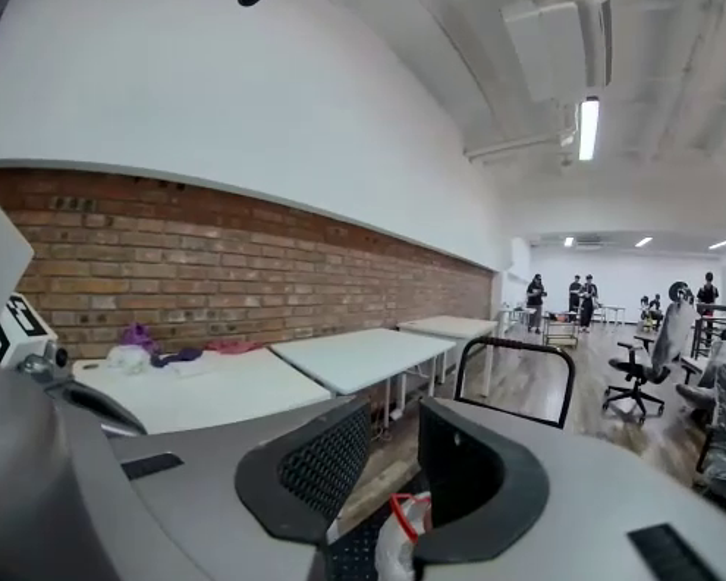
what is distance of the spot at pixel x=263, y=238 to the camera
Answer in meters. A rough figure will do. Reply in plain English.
The range from the camera to the spot at pixel x=263, y=238 is 1.02 meters.
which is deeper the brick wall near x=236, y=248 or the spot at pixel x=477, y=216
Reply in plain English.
Seen from the camera, of the brick wall near x=236, y=248 and the spot at pixel x=477, y=216 the further one is the spot at pixel x=477, y=216.
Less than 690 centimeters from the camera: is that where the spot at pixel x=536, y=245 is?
yes
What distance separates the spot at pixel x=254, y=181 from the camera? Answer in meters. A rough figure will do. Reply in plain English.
Measured from the camera, the spot at pixel x=254, y=181 is 0.84 meters away.
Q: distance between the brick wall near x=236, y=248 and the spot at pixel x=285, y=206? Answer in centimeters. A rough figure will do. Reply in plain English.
distance from the brick wall near x=236, y=248 to the spot at pixel x=285, y=206 is roughly 33 centimeters
